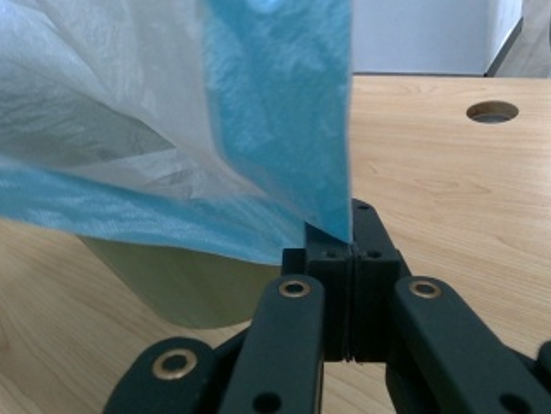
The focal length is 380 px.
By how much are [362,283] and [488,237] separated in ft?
0.712

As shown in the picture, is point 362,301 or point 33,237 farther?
point 33,237

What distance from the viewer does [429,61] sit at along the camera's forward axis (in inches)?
67.04

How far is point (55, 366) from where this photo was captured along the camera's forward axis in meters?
0.275

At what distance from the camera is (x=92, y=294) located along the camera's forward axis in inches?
12.74

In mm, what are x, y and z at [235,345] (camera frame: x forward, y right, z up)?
(65, -7, -24)

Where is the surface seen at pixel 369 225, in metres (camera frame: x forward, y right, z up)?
(0.096, 0.025, -0.005)

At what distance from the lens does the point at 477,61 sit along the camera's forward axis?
1593 millimetres

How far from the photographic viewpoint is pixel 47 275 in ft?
1.192

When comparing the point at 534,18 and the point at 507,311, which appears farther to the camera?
the point at 534,18

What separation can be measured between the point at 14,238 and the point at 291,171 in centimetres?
45.3

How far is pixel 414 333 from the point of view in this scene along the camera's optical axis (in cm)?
6.0

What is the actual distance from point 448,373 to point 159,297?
0.226m

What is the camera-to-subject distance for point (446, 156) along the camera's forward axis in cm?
33.5

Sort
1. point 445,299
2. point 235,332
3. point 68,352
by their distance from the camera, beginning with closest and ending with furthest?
1. point 445,299
2. point 235,332
3. point 68,352

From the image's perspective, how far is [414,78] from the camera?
1.573ft

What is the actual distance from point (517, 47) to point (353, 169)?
204.9 cm

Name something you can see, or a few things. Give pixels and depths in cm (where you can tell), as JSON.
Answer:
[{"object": "bin", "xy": [173, 285], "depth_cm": 23.3}, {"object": "blue band", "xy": [284, 111]}]
